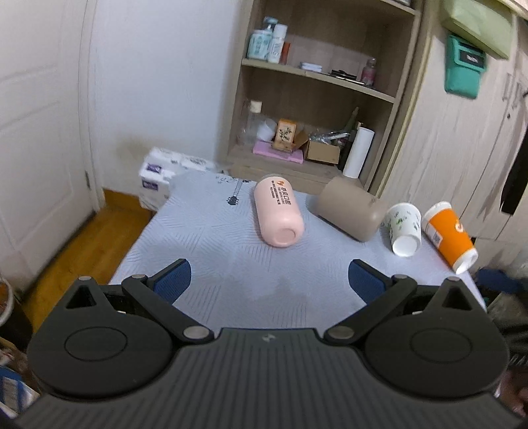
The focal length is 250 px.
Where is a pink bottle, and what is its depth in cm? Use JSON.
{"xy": [281, 222], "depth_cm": 31.9}
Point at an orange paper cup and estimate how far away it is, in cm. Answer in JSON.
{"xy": [442, 227], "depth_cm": 39.2}
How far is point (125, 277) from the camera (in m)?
0.244
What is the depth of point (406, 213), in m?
0.385
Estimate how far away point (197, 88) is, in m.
0.963
